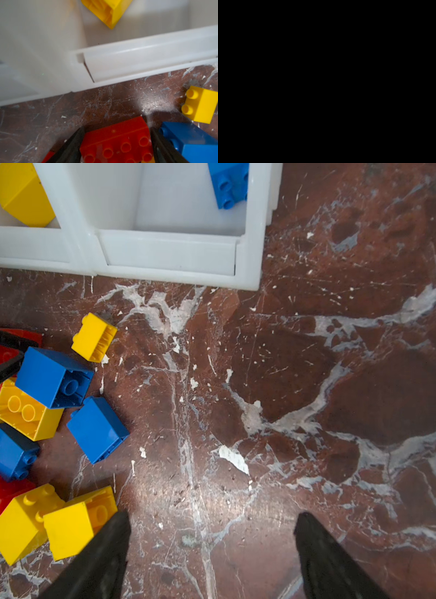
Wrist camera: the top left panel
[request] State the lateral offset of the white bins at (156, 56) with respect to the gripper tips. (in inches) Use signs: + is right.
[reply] 0.9
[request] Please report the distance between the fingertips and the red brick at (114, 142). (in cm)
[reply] 1.6
